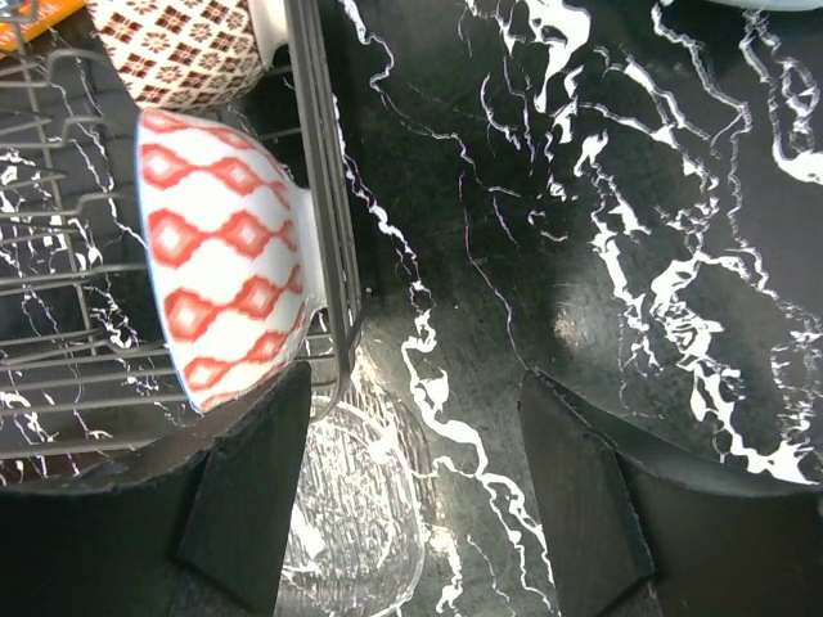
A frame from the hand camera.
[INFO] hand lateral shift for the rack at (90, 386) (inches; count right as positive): -8
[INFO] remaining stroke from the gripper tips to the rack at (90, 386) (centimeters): 10
